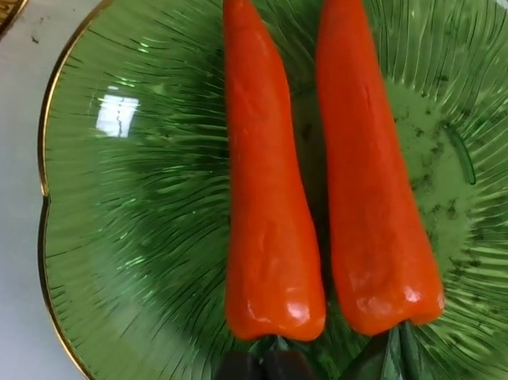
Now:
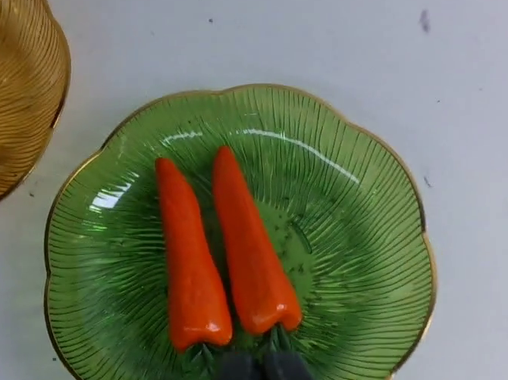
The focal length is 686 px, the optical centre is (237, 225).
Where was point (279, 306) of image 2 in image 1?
[408, 297]
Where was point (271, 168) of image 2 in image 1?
[424, 20]
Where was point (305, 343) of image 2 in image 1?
[442, 333]
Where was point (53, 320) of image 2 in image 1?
[50, 274]
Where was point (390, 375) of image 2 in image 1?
out of view
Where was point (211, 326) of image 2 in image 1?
[290, 312]
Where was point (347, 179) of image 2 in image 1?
out of view
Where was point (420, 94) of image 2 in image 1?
out of view
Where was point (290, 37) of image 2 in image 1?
out of view
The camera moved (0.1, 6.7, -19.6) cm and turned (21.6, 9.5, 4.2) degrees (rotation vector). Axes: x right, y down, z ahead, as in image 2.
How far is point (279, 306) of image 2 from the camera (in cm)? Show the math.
Same point in image 1: (408, 297)
Lens distortion: small
Without the rotation = (408, 297) rotated by (-21.6, -9.5, -4.2) degrees = (318, 567)
Shift in y = 567 − 306 = 261 px
Pixels from centre = 567 − 225 = 342 px
Depth = (focal length × move down − pixels from centre × move ahead) / shift = (686 × 6.7 − 342 × (-19.6)) / 261 = (4596.2 − (-6703.2)) / 261 = 11299.4 / 261 = 43.3 cm
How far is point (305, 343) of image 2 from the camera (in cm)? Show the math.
Same point in image 1: (442, 333)
Lens distortion: small
Without the rotation = (442, 333) rotated by (-21.6, -9.5, -4.2) degrees = (359, 606)
Shift in y = 606 − 343 = 263 px
Pixels from centre = 606 − 225 = 381 px
Depth = (focal length × move down − pixels from centre × move ahead) / shift = (686 × 6.7 − 381 × (-19.6)) / 263 = (4596.2 − (-7467.6)) / 263 = 12063.8 / 263 = 45.9 cm
